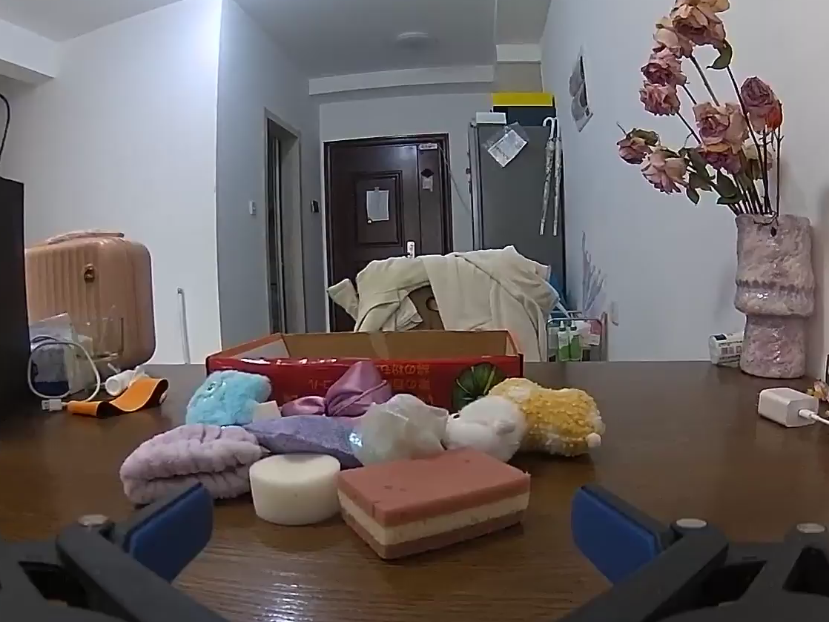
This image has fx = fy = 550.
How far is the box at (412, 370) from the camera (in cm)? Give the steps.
Actual size ≈ 32.3 cm
Edges: (207, 370), (523, 370)
Apparent size = 523 - 207 = 316 px
Distance = focal length * actual size / apparent size = 550 * 32.3 / 316 = 56.2 cm
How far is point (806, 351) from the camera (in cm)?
69.1
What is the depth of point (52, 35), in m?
2.795
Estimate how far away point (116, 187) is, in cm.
300.7
